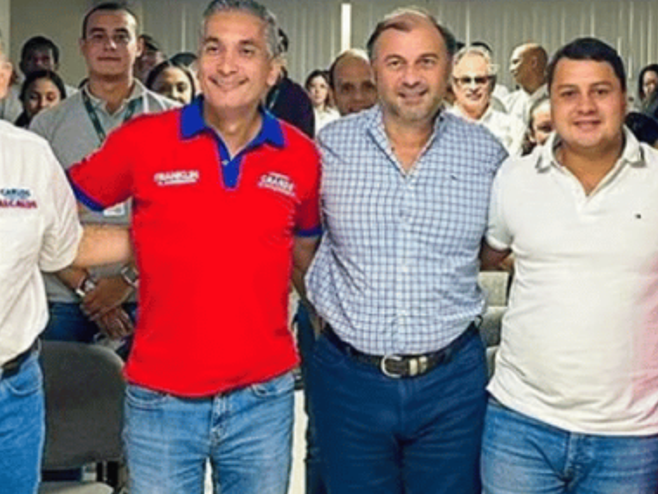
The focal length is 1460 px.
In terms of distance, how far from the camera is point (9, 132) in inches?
115

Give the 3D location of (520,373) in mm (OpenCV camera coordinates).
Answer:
(392, 259, 2966)

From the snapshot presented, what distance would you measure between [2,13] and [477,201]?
1171cm

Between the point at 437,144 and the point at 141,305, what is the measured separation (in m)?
0.71

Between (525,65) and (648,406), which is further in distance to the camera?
(525,65)

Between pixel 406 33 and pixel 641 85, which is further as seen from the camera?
pixel 641 85

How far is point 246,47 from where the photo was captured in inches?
118

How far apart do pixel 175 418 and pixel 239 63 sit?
28.8 inches

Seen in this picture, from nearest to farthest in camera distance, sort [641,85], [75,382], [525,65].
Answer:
[75,382], [525,65], [641,85]

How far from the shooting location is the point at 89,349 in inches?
158

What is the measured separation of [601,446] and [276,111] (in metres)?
3.01

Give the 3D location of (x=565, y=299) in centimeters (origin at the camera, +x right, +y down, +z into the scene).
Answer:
(47, 10, 288)

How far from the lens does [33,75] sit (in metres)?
6.98

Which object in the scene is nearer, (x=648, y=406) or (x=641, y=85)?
(x=648, y=406)

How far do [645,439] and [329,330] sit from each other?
71cm

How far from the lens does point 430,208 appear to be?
3.01m

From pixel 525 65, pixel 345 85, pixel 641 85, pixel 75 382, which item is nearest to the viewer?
pixel 75 382

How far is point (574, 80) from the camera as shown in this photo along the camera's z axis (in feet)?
9.59

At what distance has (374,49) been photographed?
3.12 m

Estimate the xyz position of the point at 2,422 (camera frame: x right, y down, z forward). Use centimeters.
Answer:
(-64, 35, 288)

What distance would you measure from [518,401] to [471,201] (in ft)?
1.40

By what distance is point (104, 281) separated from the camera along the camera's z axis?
3945 millimetres

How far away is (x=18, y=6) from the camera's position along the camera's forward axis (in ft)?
53.5
